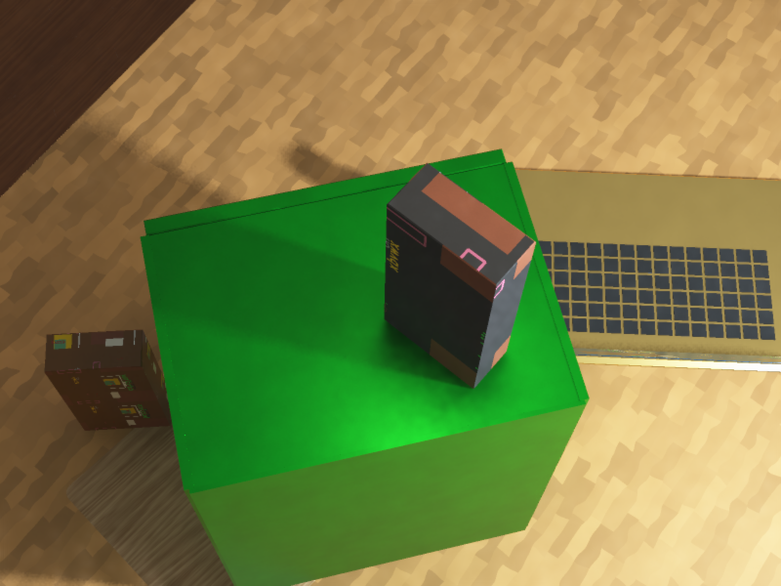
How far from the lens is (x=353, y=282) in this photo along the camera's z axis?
0.94m

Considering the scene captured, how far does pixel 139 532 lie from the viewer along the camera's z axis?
1.25 metres

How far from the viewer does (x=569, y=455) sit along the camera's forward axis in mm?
1294

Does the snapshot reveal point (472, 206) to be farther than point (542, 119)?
No

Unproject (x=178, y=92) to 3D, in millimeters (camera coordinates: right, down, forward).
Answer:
(-260, -246, 1479)

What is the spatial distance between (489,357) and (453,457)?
11.0 centimetres

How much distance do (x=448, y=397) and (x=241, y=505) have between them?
181 millimetres

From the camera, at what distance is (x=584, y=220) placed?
1399 mm

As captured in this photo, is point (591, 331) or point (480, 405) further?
point (591, 331)

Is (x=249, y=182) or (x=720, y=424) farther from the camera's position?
(x=249, y=182)

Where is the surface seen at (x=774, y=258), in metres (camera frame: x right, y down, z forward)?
(0.440, -0.040, 1.382)

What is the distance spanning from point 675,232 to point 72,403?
0.70 meters

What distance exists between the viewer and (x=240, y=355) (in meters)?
0.91

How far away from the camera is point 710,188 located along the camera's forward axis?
4.656 feet

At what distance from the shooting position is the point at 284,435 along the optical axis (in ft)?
2.91

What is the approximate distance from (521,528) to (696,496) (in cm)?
19.2

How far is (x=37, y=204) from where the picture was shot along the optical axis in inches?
55.58
